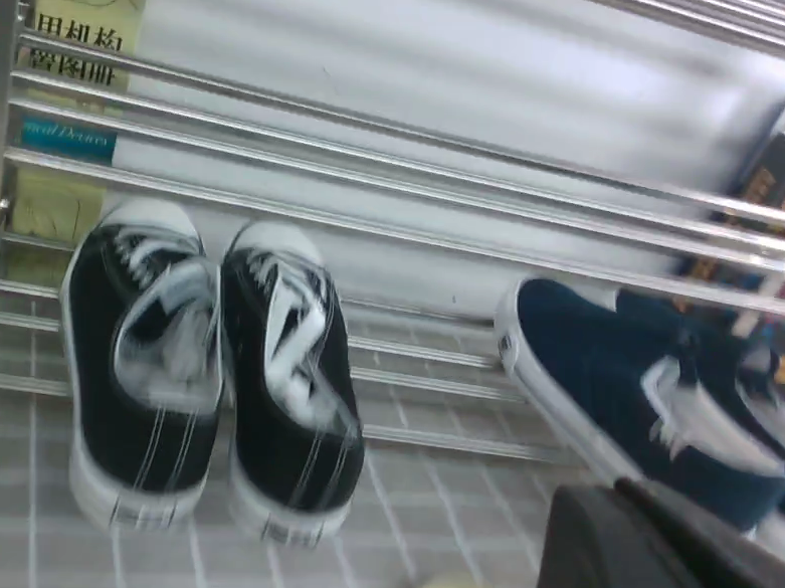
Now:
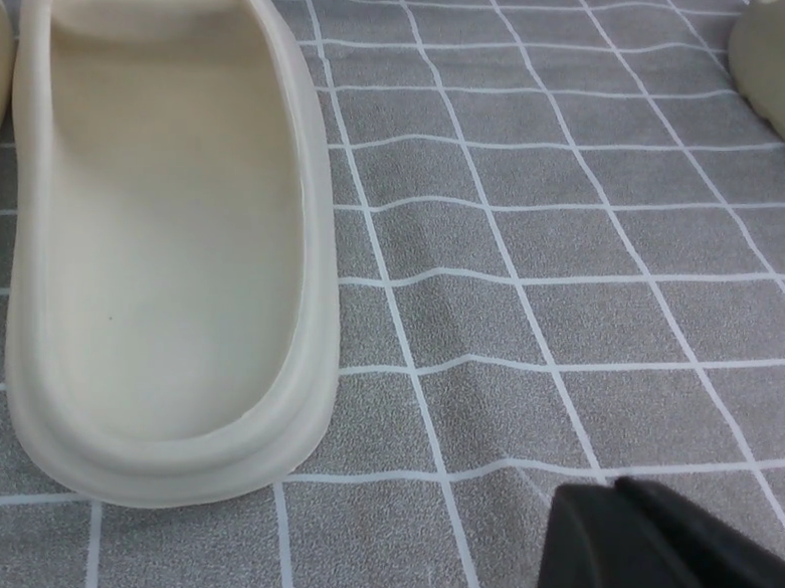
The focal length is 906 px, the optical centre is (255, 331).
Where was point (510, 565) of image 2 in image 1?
out of view
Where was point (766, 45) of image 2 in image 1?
out of view
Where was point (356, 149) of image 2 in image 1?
out of view
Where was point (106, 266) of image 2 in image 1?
out of view
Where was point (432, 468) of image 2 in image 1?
out of view
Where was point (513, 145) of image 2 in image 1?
out of view
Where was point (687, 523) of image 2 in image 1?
on the gripper
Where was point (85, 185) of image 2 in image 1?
out of view
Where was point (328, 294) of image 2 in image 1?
out of view
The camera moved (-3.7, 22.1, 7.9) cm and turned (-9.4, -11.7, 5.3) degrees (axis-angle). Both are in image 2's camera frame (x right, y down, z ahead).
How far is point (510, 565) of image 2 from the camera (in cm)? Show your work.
Match in image 1: out of view, so can't triangulate
Estimated depth ≈ 23.1 cm
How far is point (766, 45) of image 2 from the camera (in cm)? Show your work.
Match in image 1: out of view, so can't triangulate
Estimated depth ≈ 40.1 cm
